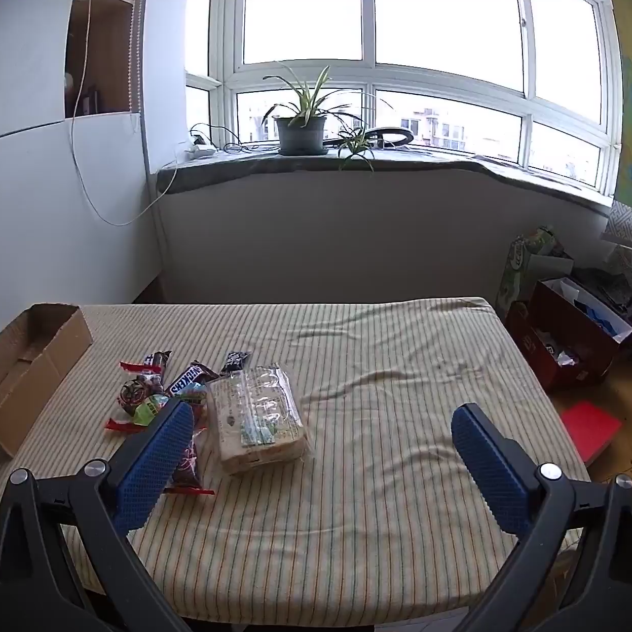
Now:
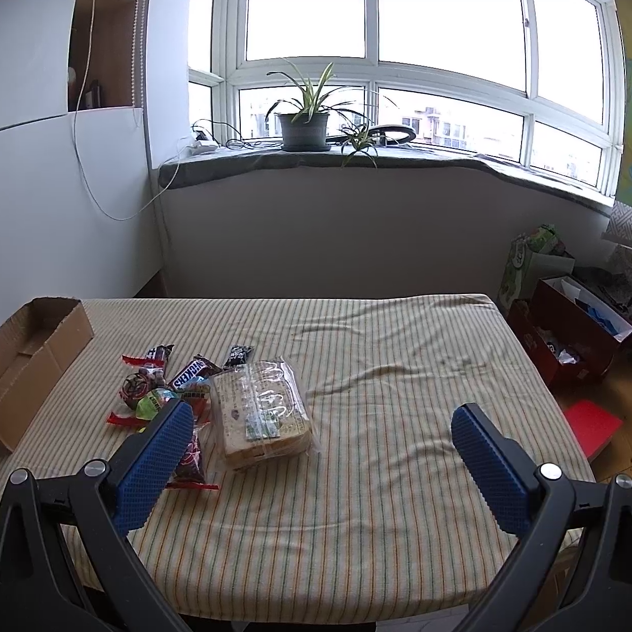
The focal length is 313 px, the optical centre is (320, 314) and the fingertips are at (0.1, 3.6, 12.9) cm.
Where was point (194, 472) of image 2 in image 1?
[190, 477]
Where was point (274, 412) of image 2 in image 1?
[269, 419]
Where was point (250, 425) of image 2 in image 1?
[245, 431]
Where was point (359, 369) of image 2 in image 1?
[354, 374]
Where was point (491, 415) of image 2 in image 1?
[489, 417]
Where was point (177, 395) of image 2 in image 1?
[174, 400]
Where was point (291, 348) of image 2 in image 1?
[287, 354]
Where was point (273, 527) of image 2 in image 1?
[268, 531]
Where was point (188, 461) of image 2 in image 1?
[185, 467]
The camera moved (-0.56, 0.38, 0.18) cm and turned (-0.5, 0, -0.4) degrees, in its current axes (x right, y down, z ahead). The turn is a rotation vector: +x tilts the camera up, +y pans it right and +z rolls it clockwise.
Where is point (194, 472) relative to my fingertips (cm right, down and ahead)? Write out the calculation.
Match in image 1: (190, 477)
Lens distortion: too large to triangulate
Depth by eye: about 21.6 cm
Right of the camera: about -10.2 cm
Down from the camera: about 12.8 cm
Offset = (right, down, depth) - fingertips = (-10.2, 12.8, 21.6) - (0.1, 3.6, 12.9) = (-10.3, 9.2, 8.7) cm
Is that point where the fingertips would close? no
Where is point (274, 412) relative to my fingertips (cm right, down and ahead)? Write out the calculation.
Match in image 1: (269, 419)
Lens distortion: small
Without the rotation = (269, 419) rotated by (0.5, 0, 0.4) degrees = (268, 416)
Disparity in x = 268 - 274 = -6 px, too small to triangulate
Depth by eye: about 26.1 cm
Right of the camera: about -3.9 cm
Down from the camera: about 8.5 cm
Offset = (right, down, depth) - fingertips = (-3.9, 8.5, 26.1) - (0.1, 3.6, 12.9) = (-4.0, 4.9, 13.2) cm
Is that point where the fingertips would close? no
